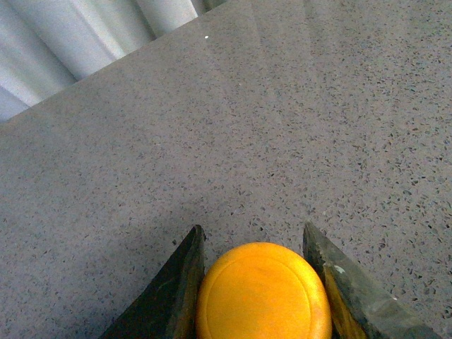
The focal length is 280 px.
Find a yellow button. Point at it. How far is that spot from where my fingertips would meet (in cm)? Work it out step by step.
Where the fingertips would meet: pixel (250, 233), depth ≈ 10.2 cm
Yellow button: pixel (261, 292), depth ≈ 7.3 cm
Forward = object depth - fingertip depth = 7.3 - 10.2 = -2.9 cm
Right of the fingertips ≈ 0.0 cm
Down from the fingertips ≈ 1.0 cm
Straight-line distance = √(forward² + right² + down²) = √((-2.9)² + 0.0² + 1.0²) = 3.1 cm
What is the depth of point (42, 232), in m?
0.233
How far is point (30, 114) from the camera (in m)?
0.402
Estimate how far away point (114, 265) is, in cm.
19.1
